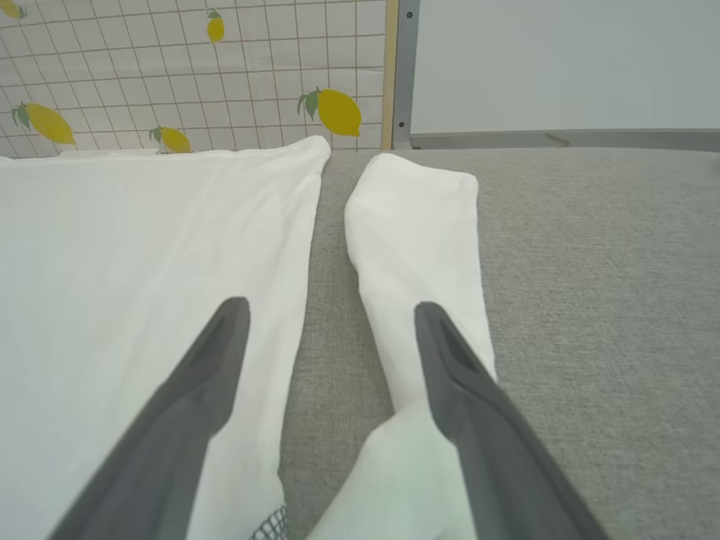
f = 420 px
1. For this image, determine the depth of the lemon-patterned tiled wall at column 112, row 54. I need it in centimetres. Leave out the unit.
70.9
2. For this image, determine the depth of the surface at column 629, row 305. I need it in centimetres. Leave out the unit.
19.7
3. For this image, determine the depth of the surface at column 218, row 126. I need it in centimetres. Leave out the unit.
80.1
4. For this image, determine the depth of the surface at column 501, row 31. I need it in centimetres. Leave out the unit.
85.7
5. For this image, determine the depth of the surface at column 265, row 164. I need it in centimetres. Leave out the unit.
30.6
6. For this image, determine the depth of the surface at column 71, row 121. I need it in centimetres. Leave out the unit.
78.8
